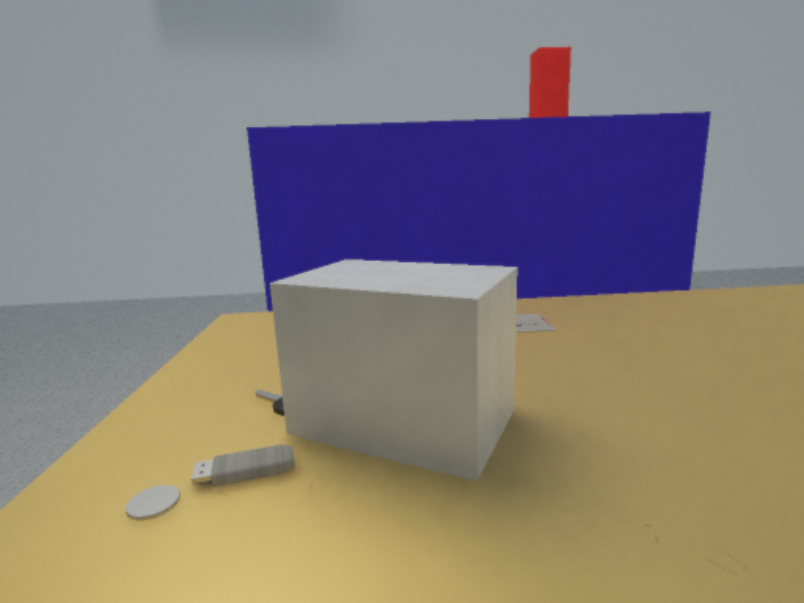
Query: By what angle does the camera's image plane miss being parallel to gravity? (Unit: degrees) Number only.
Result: 15
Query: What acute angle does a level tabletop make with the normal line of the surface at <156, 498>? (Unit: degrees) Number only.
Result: 90
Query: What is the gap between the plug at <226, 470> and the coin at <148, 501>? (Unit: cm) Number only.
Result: 0.6
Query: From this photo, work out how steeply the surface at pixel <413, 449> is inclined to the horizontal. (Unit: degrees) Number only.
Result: 90
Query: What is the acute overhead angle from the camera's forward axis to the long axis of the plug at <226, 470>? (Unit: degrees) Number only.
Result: 75
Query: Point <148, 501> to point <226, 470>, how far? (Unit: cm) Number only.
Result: 3.5
